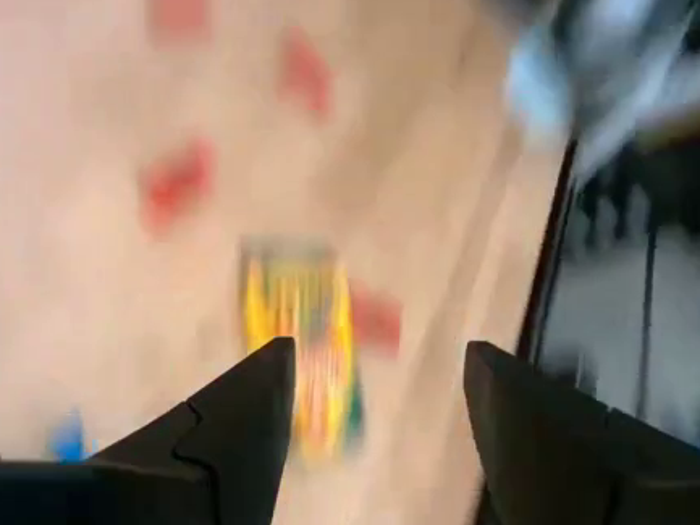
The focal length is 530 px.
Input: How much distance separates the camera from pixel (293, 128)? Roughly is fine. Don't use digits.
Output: thirty-seven centimetres
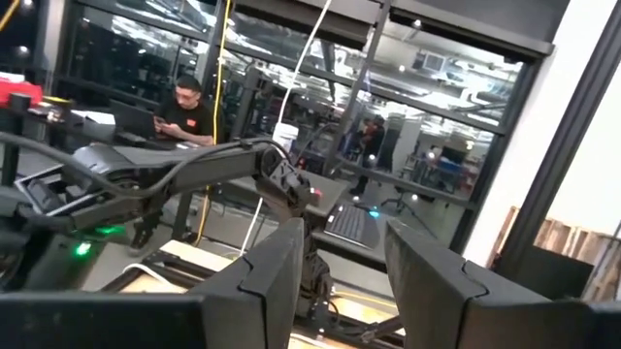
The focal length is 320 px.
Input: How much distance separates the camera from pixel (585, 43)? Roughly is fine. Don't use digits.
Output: two hundred eighty-eight centimetres
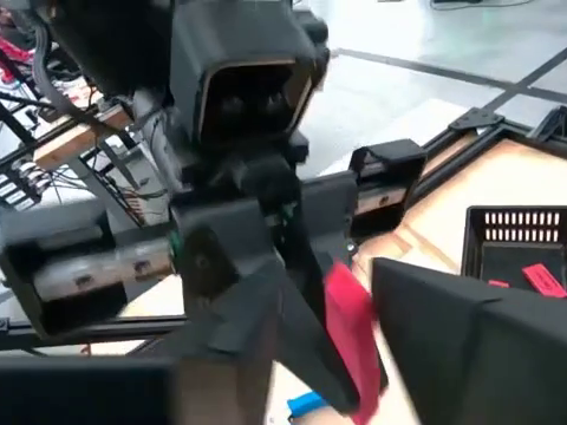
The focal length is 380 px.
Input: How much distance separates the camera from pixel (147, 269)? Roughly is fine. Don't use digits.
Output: sixteen centimetres
